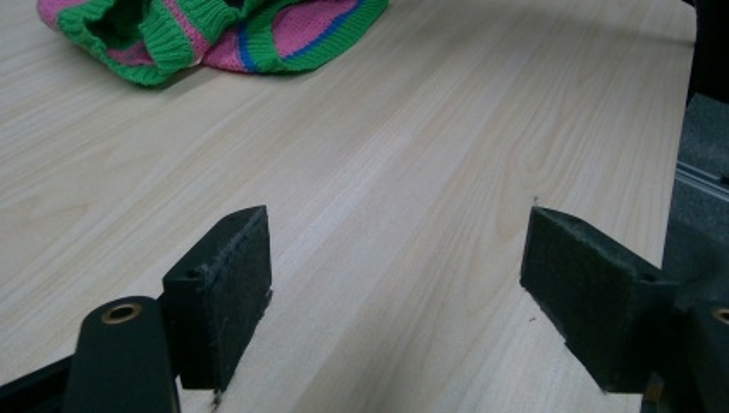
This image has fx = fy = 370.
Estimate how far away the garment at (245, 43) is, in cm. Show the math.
True size ≈ 16.6 cm
Endpoints: (73, 43), (355, 43)
Size in the image = 355 − 73 = 282 px
Distance from the camera = focal length × true size ÷ size in the image = 370 × 16.6 ÷ 282 = 21.8 cm
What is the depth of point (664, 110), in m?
0.245
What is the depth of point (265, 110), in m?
0.217
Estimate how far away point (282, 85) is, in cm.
23.2
